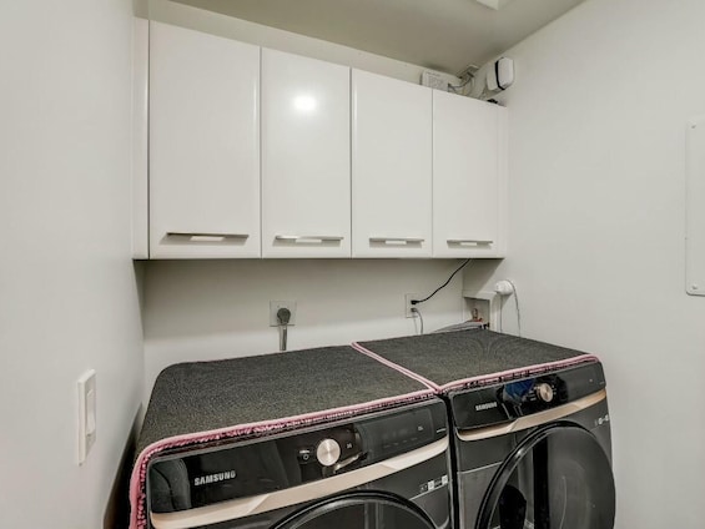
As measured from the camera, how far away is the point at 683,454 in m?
1.04

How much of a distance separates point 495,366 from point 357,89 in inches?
45.0

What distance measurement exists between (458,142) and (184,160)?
114 centimetres

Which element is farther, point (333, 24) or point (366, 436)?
point (333, 24)

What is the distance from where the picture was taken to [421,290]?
1.85m

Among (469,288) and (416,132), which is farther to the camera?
(469,288)

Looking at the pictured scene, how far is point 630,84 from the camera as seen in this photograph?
46.4 inches

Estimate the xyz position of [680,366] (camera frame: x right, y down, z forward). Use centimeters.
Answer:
(105, 32, 104)

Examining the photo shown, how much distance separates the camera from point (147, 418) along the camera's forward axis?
32.2 inches

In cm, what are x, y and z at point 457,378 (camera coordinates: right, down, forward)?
(31, 34, 99)

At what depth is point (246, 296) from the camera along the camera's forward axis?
1.50 metres

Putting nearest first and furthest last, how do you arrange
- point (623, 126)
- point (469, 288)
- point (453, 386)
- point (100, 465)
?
point (100, 465) < point (453, 386) < point (623, 126) < point (469, 288)

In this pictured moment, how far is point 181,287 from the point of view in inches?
55.2

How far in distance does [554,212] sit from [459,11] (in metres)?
0.93

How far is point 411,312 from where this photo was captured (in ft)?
5.98

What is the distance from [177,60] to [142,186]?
42 centimetres

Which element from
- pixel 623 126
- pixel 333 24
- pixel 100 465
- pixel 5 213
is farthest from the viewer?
pixel 333 24

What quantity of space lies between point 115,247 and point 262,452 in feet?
1.98

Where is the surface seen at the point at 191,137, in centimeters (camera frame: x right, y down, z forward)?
(-52, -41, 113)

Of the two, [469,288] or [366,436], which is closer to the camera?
[366,436]

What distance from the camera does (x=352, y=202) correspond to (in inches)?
52.9

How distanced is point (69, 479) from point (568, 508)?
130 cm

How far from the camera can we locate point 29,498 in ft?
1.36
